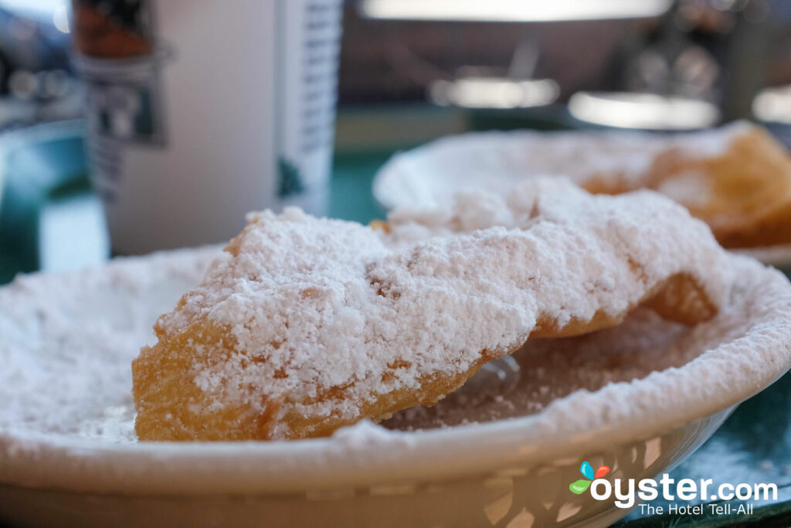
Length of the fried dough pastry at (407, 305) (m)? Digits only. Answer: 0.110
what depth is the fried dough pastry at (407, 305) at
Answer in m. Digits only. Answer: 0.193
